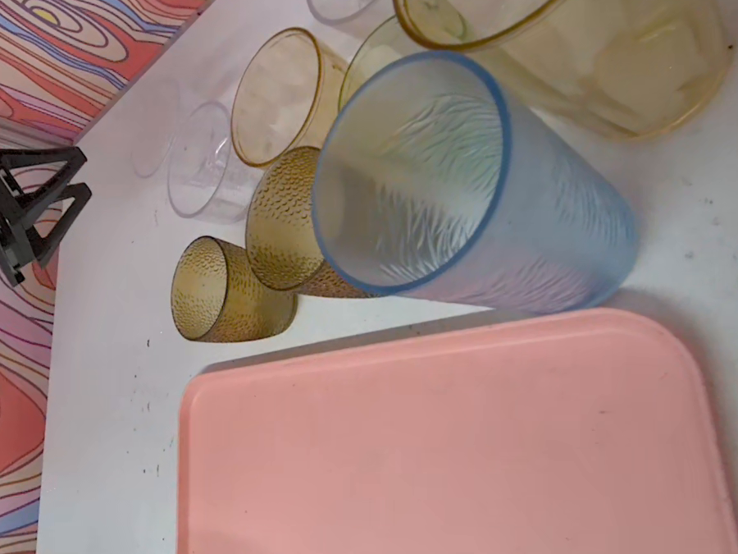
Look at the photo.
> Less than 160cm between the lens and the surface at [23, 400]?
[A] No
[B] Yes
[B] Yes
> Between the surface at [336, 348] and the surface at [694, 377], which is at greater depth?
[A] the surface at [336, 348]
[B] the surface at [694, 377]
[A] the surface at [336, 348]
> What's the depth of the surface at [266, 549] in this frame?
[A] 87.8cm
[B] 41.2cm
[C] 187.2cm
[B] 41.2cm
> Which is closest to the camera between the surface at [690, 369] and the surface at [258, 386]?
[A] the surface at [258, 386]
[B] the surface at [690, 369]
[B] the surface at [690, 369]
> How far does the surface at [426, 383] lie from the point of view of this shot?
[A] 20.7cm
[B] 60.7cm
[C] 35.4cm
[C] 35.4cm
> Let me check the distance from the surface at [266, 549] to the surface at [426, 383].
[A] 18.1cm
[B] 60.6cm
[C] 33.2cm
[A] 18.1cm
